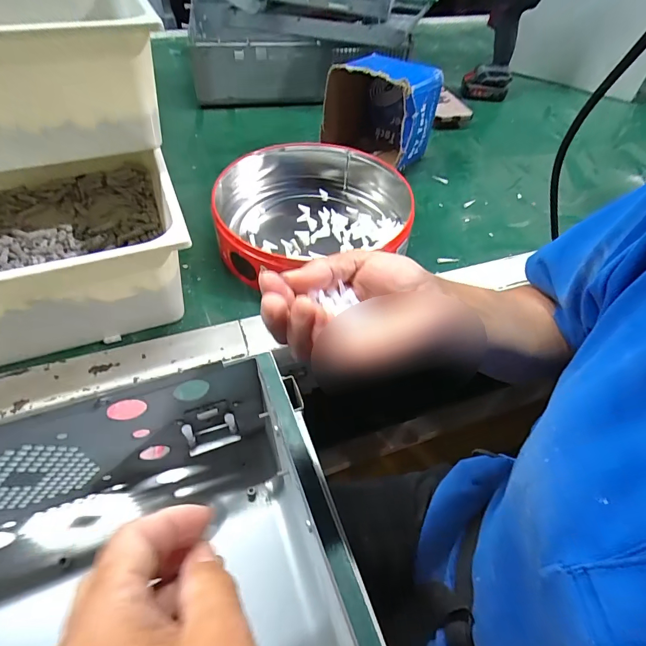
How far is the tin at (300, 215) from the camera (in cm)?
52.3
